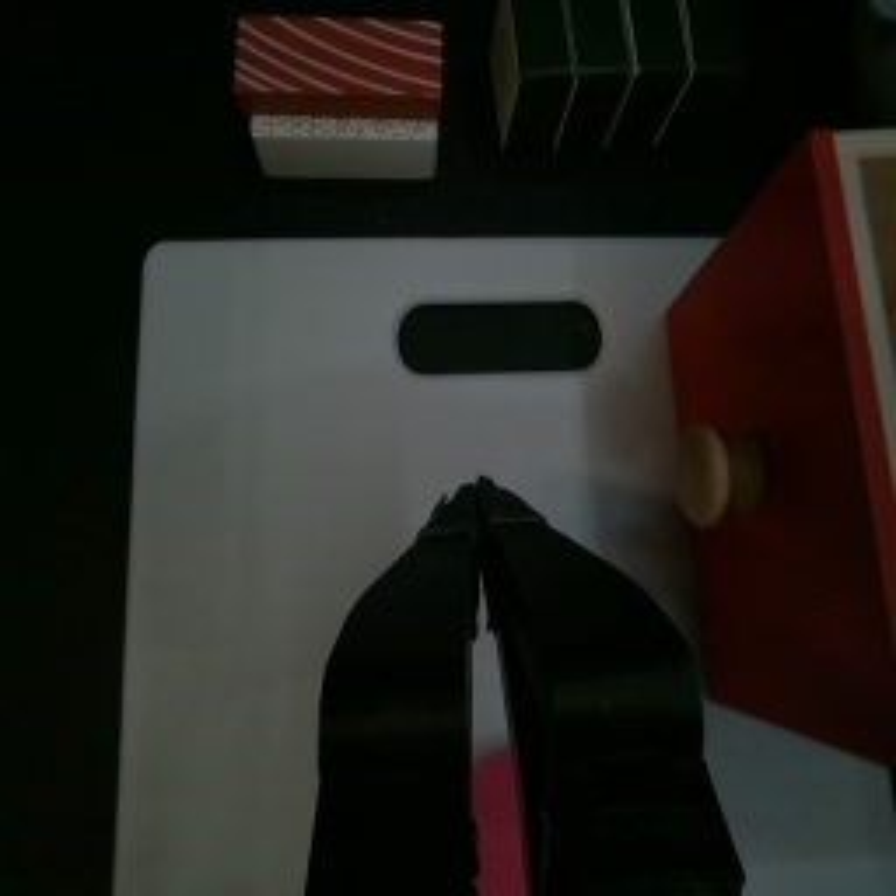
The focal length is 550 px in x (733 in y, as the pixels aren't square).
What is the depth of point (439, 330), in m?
0.222
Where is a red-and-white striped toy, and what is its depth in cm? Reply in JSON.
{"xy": [344, 78], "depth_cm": 20.7}
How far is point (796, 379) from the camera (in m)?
0.151
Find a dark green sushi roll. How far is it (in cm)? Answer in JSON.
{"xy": [593, 50], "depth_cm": 20.7}
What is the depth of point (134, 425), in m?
0.212
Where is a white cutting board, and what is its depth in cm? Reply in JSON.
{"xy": [246, 526], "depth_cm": 20.7}
